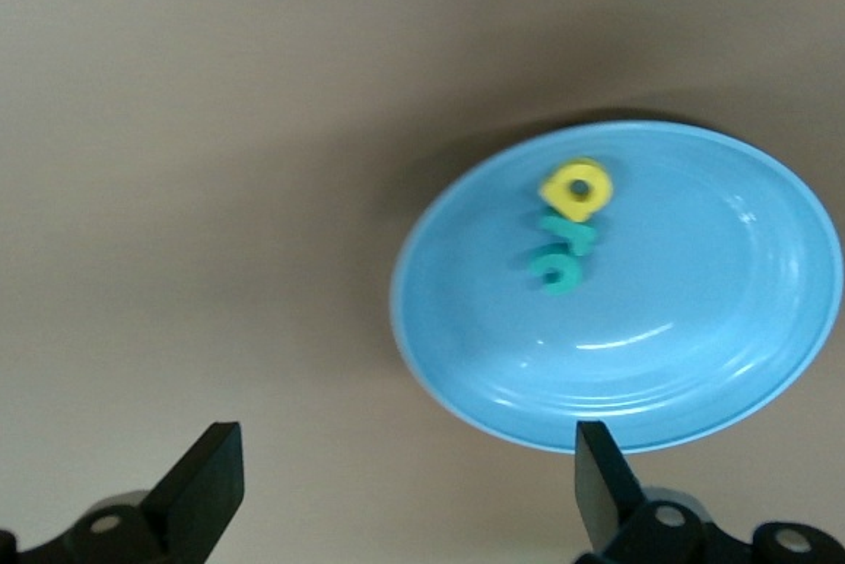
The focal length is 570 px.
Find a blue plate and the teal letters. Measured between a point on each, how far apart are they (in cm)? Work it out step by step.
Blue plate: at (705, 287), depth ≈ 26.4 cm
Teal letters: at (566, 237), depth ≈ 25.5 cm
Gap in the image plane ≈ 7.1 cm
Depth gap = 26.4 − 25.5 = 0.9 cm
Distance = √(gap in the image plane² + depth gap²) = √(7.1² + 0.9²) = 7.2 cm
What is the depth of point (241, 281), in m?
0.29
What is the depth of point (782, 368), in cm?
26.8
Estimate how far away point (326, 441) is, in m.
0.36
